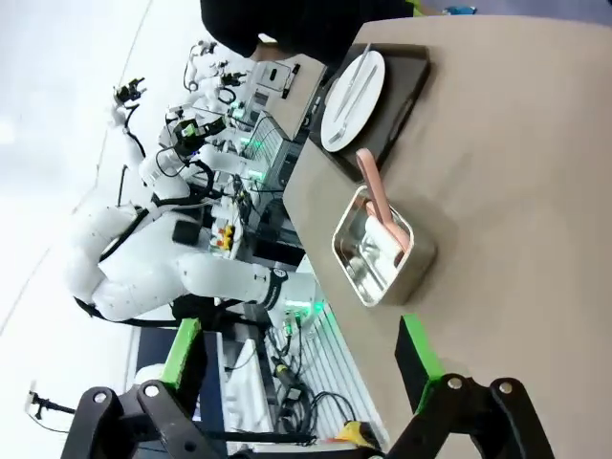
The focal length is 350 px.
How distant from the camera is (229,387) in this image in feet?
4.466

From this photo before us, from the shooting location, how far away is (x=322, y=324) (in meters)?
0.937

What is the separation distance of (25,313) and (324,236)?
2.762m

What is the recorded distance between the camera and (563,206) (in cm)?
28.3

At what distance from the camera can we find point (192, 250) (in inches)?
35.88

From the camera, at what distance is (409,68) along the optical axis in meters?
0.594

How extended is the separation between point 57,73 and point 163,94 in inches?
62.00

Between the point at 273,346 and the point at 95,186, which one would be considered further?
the point at 95,186

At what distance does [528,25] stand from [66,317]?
10.219 ft

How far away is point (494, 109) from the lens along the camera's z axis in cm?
39.1

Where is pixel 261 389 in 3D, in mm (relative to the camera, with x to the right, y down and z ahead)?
(-151, 514, 1080)

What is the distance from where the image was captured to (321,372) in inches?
34.55

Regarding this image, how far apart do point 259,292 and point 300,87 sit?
1.460 metres

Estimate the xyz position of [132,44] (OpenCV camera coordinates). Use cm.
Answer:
(-218.3, -239.4, 351.4)

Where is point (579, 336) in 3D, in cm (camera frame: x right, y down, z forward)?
(24.6, 9.1, 23.5)

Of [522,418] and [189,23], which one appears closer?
[522,418]

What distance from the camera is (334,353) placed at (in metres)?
0.847

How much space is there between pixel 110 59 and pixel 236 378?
4213 mm

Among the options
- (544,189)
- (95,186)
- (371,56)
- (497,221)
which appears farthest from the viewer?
(95,186)

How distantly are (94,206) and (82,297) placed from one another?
401.1 centimetres

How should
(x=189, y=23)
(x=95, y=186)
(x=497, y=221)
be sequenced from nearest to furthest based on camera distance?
1. (x=497, y=221)
2. (x=189, y=23)
3. (x=95, y=186)

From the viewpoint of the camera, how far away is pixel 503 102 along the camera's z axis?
37.8 cm

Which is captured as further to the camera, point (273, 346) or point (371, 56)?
point (273, 346)
